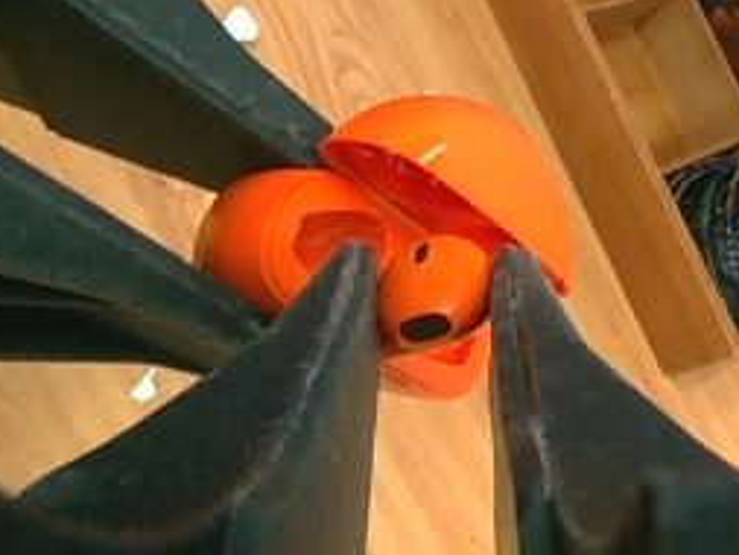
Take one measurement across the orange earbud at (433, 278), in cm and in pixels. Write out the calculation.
Physical span ≈ 1.4 cm
Opposite edges: (433, 235), (433, 346)
Span in pixels = 346 - 235 = 111 px
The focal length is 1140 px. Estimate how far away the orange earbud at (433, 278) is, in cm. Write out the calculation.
Depth = focal length * physical span / span in pixels = 1140 * 1.4 / 111 = 14.4 cm
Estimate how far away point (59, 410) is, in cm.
38.2
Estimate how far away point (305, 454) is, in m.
0.08
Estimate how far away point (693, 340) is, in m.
0.53
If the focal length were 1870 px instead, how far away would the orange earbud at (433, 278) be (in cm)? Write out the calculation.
Depth = focal length * physical span / span in pixels = 1870 * 1.4 / 111 = 23.6 cm
